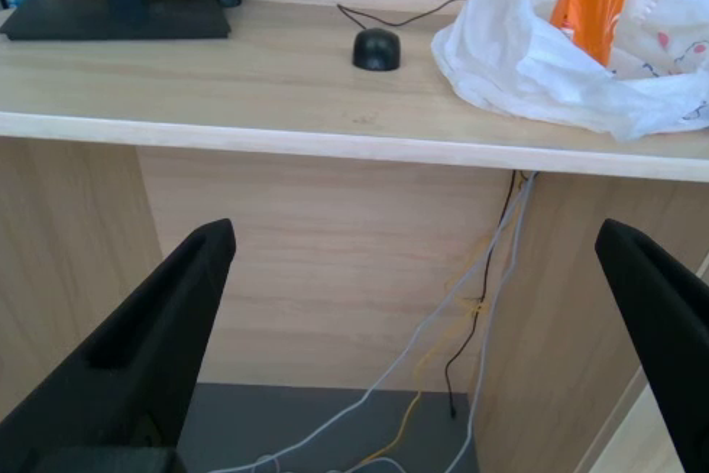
Do you know how wide the mouse is? -> 0.049m, roughly.
Which has more distance from the camera: the counter or the juice bottle? -> The juice bottle is farther.
I'm trying to figure out if the mouse or the shopping bag is closer to the camera. Which? -> That's the shopping bag.
